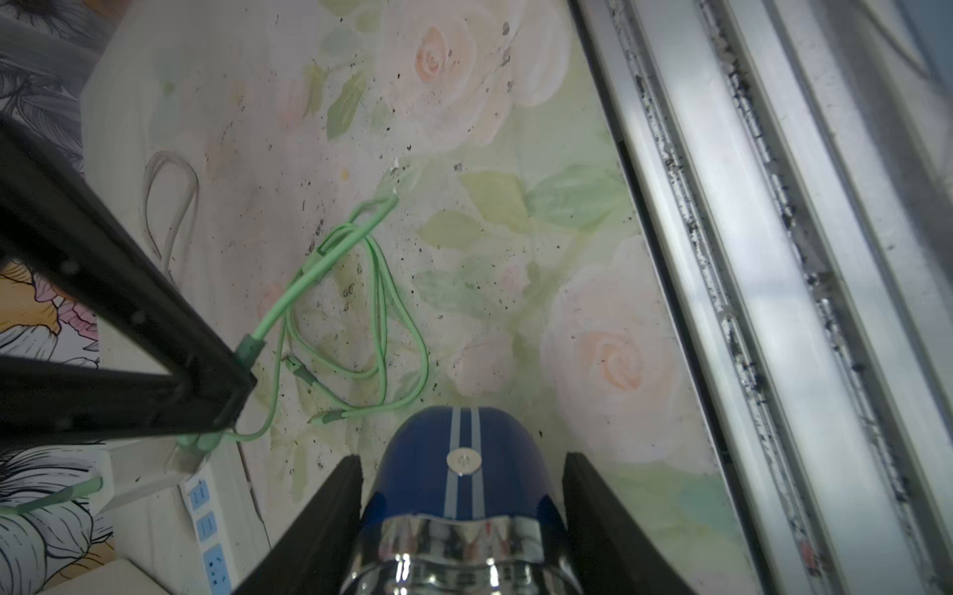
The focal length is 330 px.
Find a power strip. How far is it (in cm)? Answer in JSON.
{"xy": [216, 492], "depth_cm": 27.2}
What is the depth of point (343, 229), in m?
0.24
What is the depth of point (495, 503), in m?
0.07
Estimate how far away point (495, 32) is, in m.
0.19
